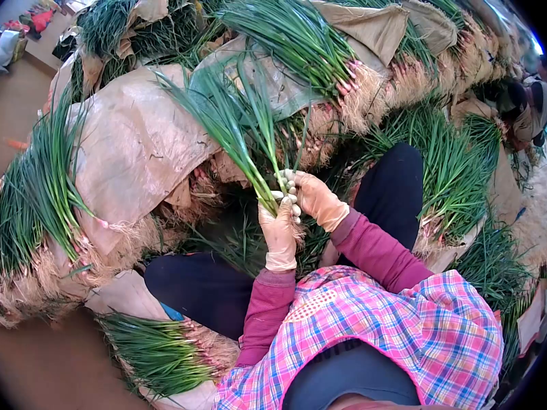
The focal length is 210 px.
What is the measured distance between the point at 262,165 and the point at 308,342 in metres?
0.453

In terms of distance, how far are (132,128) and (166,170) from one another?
0.605 ft

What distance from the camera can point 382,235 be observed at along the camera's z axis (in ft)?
1.256

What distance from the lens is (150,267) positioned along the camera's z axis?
13.59 inches

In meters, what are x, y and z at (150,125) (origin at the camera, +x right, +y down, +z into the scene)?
(-0.322, -0.211, 0.458)

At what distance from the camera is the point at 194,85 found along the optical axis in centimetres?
50.3

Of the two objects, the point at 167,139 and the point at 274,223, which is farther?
the point at 167,139

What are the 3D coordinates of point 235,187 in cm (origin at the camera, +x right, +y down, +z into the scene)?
(-10.6, -4.9, 58.4)

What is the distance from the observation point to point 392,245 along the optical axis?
36.9 cm

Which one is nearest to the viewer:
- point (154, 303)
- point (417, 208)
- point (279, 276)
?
point (279, 276)

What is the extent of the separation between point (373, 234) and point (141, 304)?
77.3cm

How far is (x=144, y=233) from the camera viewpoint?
47.8cm

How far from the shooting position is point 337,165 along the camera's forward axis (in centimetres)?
69.0

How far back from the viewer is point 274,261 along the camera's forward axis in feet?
1.270

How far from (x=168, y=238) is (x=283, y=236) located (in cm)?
39.2

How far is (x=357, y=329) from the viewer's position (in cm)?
23.0

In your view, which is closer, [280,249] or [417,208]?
[280,249]

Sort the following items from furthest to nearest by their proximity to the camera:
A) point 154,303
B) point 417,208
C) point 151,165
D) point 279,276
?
point 154,303 > point 151,165 > point 417,208 > point 279,276

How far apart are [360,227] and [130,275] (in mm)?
738

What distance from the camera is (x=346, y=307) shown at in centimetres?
27.7

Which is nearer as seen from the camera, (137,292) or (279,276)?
(279,276)

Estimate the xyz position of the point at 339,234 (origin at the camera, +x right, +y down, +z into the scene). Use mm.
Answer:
(131, 58, 403)

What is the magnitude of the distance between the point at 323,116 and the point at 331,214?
0.997 ft
